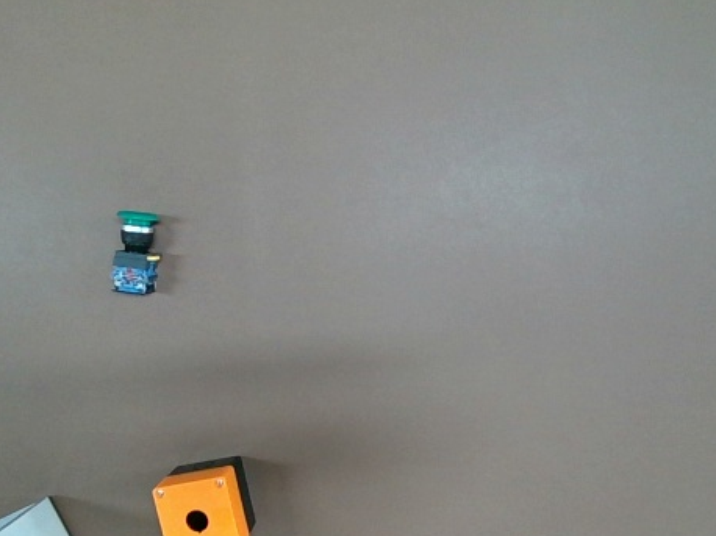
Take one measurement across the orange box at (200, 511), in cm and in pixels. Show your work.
True size: about 8.9 cm
Opposite edges: (158, 519), (251, 502)
Size in pixels = sqrt((251 - 158)^2 + (519 - 502)^2) = 95 px
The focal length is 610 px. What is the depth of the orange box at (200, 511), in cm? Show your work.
Distance = focal length * true size / size in pixels = 610 * 8.9 / 95 = 57.1 cm
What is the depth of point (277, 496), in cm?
63.6
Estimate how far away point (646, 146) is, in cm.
58.1
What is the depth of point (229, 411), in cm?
62.4
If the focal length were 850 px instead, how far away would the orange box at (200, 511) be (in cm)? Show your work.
Distance = focal length * true size / size in pixels = 850 * 8.9 / 95 = 79.6 cm
